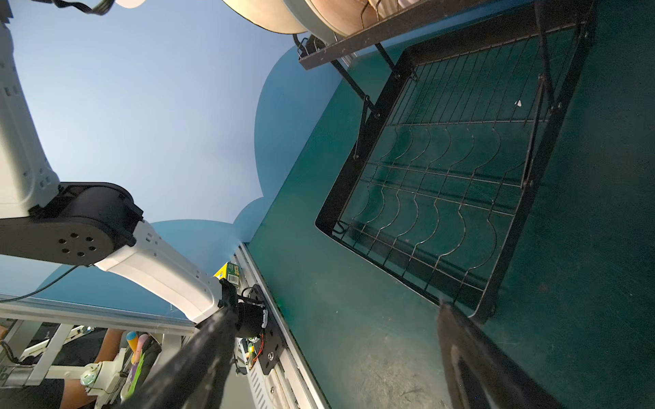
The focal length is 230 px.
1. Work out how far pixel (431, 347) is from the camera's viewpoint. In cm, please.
28.7 cm.
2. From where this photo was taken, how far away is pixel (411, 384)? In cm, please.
28.5 cm.
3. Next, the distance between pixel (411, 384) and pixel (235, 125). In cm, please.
69.8 cm.
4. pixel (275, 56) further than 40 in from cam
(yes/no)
No.
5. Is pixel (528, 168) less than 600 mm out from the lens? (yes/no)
Yes.
